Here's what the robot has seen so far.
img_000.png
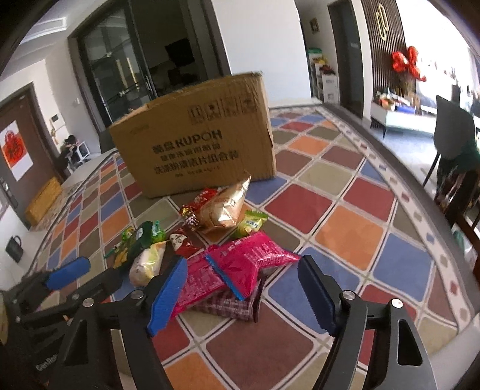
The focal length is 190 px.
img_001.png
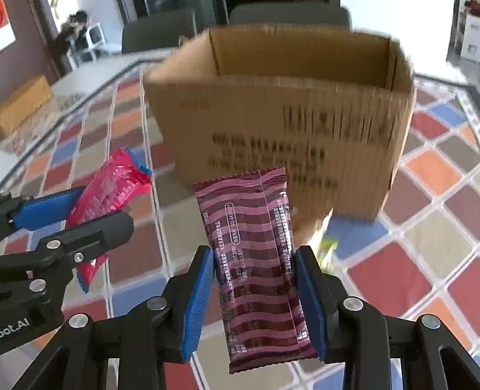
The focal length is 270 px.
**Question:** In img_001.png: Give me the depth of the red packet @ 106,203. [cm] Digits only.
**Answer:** 13.2

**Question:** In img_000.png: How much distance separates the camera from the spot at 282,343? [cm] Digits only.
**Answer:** 11.5

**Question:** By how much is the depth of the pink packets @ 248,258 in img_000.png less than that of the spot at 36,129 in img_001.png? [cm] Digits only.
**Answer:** 45.2

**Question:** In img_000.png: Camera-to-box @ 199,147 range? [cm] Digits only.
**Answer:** 23.1

